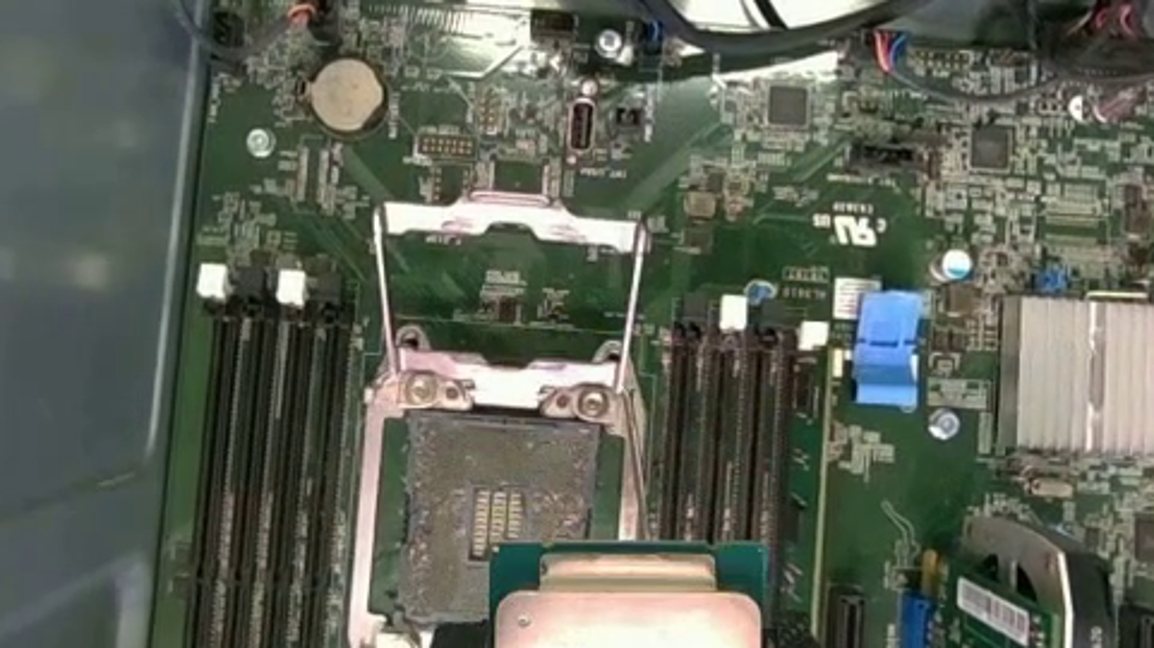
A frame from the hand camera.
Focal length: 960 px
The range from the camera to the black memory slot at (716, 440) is 257 millimeters.
